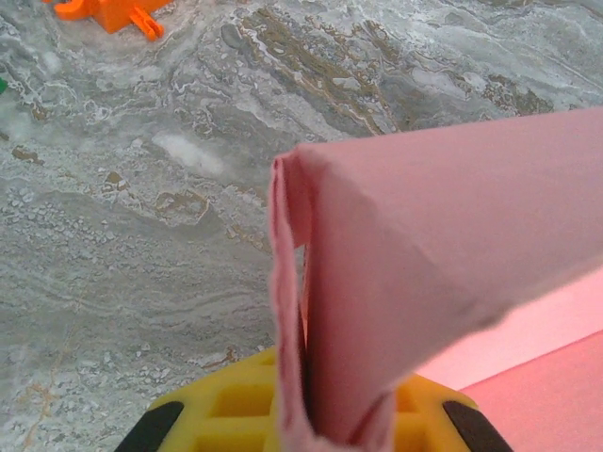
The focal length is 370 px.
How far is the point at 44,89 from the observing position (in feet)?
0.516

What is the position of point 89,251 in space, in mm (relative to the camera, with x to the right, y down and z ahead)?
(-86, 10, 147)

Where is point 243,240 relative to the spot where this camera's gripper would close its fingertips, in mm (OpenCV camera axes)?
(-29, -29, 74)

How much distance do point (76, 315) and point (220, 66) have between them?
0.431 feet

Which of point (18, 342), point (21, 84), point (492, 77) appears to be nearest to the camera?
point (18, 342)

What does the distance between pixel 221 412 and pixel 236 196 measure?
0.116 metres

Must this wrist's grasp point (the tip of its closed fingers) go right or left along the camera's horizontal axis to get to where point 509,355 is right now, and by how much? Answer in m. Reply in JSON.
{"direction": "right", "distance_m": 0.070}

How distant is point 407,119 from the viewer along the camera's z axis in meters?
0.214

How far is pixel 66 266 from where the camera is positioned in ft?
0.469

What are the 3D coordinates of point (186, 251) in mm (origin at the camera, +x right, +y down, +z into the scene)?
(-51, 11, 158)

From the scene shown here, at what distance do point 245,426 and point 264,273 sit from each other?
0.359 ft

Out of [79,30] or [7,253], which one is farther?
[79,30]

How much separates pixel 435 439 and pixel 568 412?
0.405 ft

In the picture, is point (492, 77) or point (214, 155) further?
point (492, 77)

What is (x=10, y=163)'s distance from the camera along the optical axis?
0.480 ft

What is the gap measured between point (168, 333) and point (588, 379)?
0.167 metres

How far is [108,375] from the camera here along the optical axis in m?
0.138

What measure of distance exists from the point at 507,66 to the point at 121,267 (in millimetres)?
270

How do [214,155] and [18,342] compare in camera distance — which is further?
[214,155]

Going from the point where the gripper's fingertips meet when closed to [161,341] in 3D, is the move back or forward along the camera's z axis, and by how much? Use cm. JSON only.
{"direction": "forward", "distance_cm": 5.4}

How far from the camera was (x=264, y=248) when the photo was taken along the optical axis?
0.555 feet

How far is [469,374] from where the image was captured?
0.127 m

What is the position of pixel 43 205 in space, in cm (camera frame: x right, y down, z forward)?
(-10.5, -0.8, 14.6)

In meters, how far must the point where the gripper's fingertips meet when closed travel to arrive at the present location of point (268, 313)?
0.071

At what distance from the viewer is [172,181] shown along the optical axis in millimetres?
164

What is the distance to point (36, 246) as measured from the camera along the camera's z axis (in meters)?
0.142

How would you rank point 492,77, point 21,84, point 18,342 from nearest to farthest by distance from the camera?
point 18,342
point 21,84
point 492,77
